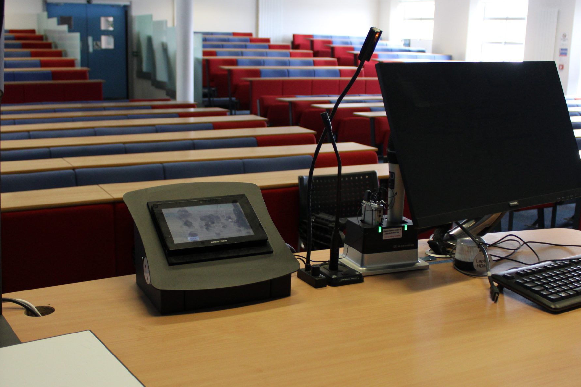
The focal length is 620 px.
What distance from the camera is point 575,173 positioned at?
1.64 metres

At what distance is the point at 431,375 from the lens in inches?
40.8

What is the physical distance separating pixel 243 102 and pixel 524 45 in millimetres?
7522

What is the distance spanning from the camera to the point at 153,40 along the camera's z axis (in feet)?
36.3

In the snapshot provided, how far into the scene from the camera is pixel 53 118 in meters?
5.34

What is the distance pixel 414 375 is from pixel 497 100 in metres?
0.77

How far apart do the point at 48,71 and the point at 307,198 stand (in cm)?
747

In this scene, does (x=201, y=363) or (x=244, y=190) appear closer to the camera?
(x=201, y=363)

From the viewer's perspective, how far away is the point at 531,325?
125cm

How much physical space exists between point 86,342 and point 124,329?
11cm

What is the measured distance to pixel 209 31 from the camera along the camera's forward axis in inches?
634

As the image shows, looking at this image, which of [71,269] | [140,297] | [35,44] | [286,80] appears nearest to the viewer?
[140,297]

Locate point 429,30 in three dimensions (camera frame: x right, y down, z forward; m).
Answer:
(3.78, -4.46, 17.25)

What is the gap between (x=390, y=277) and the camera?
59.5 inches

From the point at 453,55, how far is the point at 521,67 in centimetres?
1528

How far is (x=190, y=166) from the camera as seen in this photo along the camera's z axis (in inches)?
132

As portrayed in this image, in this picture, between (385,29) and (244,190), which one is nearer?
(244,190)

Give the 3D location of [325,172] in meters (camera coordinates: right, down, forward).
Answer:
(0.15, -0.09, 2.74)

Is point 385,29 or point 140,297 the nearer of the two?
point 140,297

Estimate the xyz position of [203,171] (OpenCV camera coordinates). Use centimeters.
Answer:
(-47, -12, 336)

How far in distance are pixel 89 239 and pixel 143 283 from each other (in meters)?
1.17

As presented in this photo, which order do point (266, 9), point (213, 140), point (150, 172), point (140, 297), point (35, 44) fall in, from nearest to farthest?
point (140, 297) → point (150, 172) → point (213, 140) → point (35, 44) → point (266, 9)

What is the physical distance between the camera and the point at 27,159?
374 cm
